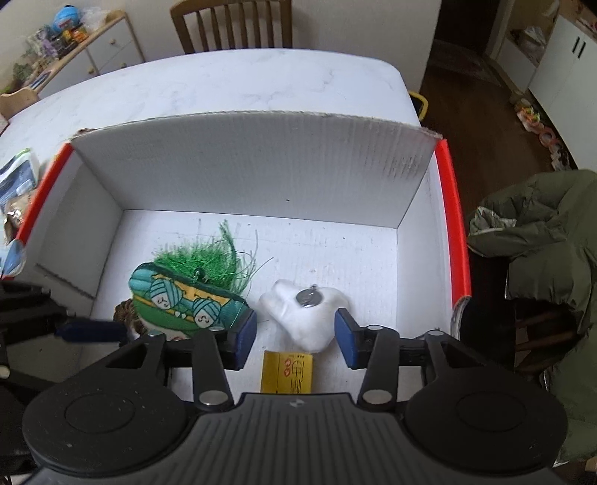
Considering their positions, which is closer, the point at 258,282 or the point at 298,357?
the point at 298,357

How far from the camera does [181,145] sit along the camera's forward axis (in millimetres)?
172

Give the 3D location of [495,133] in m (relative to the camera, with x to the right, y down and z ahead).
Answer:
(1.273, -0.742, 1.335)

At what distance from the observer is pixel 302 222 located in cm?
23.6

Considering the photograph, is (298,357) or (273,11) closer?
(298,357)

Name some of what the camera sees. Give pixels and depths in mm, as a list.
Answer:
- white plush (308, 318): 170 mm

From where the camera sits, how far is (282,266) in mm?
221

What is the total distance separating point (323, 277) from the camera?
21.6cm

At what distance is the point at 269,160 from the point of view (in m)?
0.179

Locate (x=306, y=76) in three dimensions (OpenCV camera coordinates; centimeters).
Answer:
(1.5, -24.3, 33.9)

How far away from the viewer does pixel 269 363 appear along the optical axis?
0.161 meters

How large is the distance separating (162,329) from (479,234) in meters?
0.624

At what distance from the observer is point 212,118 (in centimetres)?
15.1

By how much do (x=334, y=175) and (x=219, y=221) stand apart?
0.112 m

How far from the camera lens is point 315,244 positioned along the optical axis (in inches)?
8.95

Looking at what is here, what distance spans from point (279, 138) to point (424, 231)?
4.14 inches

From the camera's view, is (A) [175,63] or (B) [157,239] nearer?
(B) [157,239]

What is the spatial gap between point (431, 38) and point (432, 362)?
1.239 metres
